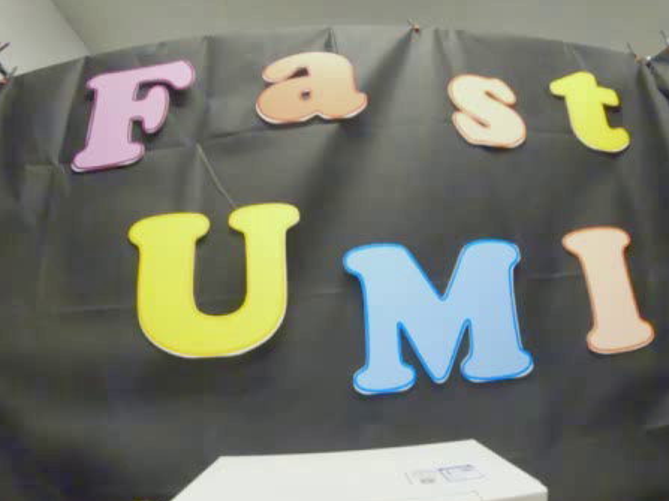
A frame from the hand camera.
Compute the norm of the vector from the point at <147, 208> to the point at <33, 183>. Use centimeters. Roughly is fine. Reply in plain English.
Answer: The distance of the point at <147, 208> from the point at <33, 183> is about 34 centimeters.
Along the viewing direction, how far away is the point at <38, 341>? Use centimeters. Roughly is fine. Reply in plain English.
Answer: Measured from the camera, the point at <38, 341> is 82 centimeters away.
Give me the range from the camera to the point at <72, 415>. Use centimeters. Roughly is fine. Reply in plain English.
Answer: The range from the camera to the point at <72, 415> is 77 centimeters.
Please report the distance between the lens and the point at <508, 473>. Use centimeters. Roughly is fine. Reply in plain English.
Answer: The distance between the lens and the point at <508, 473> is 49 centimeters.
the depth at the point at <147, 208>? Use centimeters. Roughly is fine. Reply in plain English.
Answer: The z-distance from the camera to the point at <147, 208> is 95 centimeters.
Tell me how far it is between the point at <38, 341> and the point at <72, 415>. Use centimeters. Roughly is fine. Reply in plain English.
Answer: Straight-line distance, the point at <38, 341> to the point at <72, 415>: 18 centimeters.
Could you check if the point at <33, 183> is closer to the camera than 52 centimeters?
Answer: No.
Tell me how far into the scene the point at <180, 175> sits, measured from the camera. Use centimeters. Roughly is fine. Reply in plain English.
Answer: From the viewpoint of this photo, the point at <180, 175> is 99 centimeters away.
